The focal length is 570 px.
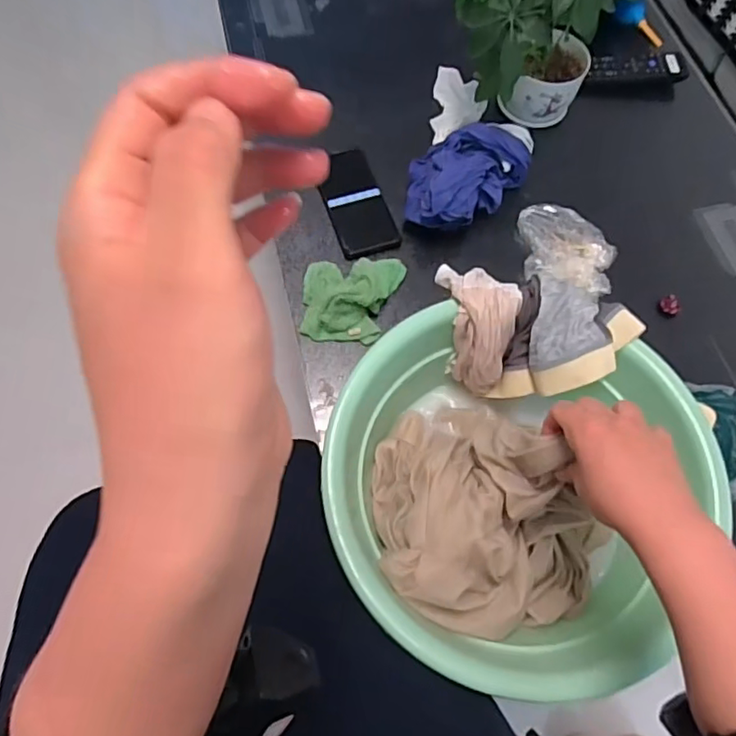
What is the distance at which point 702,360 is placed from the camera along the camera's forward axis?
70.2cm

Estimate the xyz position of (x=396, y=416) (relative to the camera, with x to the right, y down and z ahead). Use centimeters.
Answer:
(3.0, 5.1, 59.9)

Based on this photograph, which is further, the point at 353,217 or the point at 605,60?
the point at 605,60

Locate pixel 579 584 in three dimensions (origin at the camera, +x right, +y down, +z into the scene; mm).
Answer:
(198, 203, 533)

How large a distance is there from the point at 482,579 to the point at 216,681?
0.347 metres

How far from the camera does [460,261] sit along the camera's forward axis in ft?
2.453

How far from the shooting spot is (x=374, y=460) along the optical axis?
22.68 inches

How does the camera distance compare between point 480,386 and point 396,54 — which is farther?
point 396,54

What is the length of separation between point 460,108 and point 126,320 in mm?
804

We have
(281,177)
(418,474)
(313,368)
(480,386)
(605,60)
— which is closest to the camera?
(281,177)

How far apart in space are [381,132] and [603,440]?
0.605 metres

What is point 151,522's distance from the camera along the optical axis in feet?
0.464

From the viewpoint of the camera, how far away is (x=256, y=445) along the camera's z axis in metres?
0.148

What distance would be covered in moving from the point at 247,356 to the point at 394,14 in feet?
3.150

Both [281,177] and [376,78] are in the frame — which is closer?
[281,177]

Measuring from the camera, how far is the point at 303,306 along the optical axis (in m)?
0.697

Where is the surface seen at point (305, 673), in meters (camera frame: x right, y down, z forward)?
(-0.026, 0.129, 0.241)

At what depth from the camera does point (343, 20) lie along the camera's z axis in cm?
91.2

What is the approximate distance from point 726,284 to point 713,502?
0.359m

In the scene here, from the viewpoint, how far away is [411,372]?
22.66 inches

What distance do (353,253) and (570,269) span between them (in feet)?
0.896

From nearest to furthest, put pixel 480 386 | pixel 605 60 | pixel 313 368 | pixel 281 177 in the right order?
1. pixel 281 177
2. pixel 480 386
3. pixel 313 368
4. pixel 605 60

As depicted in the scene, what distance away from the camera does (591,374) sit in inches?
21.01
